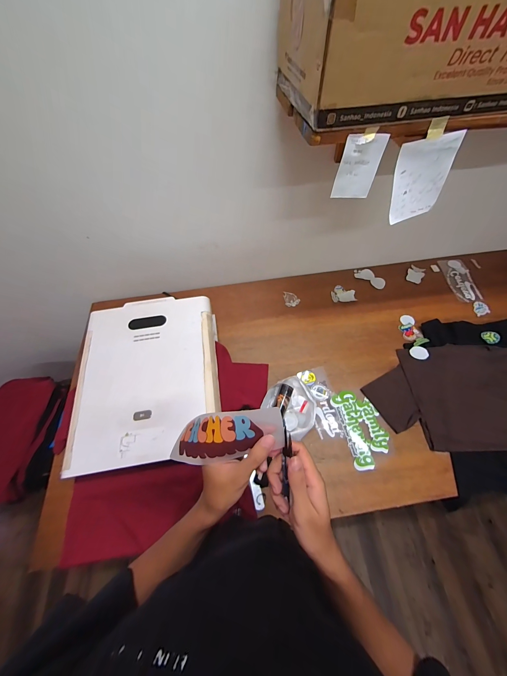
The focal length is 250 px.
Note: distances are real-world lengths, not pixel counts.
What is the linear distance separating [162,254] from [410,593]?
1.950 metres

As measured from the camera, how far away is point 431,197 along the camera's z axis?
0.535 m

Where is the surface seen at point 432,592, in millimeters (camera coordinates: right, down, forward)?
(854, 1216, 1184)

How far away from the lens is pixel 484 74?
0.386m

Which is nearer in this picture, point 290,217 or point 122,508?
point 122,508

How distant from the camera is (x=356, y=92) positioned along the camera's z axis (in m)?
0.380

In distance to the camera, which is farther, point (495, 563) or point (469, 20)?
point (495, 563)

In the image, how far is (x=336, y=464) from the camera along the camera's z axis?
761 mm

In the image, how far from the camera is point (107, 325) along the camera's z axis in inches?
32.02

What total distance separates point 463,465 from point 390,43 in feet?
3.276

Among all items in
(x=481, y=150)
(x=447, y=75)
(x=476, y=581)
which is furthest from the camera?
(x=481, y=150)

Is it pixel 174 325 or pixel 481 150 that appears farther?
pixel 481 150

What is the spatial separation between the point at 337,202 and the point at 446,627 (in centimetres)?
193.4

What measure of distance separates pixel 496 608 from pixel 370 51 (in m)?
2.101

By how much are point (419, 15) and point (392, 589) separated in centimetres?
189.9

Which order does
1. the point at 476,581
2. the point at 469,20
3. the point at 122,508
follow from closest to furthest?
the point at 469,20 < the point at 122,508 < the point at 476,581

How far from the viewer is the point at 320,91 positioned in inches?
14.80

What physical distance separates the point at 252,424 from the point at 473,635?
1803 mm

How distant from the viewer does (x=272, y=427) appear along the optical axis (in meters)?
0.298

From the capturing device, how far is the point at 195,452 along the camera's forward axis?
1.001ft

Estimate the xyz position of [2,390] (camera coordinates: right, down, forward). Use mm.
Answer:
(-1112, 234, 1098)

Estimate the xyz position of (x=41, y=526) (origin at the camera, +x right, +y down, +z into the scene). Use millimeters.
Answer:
(-590, 525, 691)

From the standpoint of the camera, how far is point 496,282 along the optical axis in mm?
1104
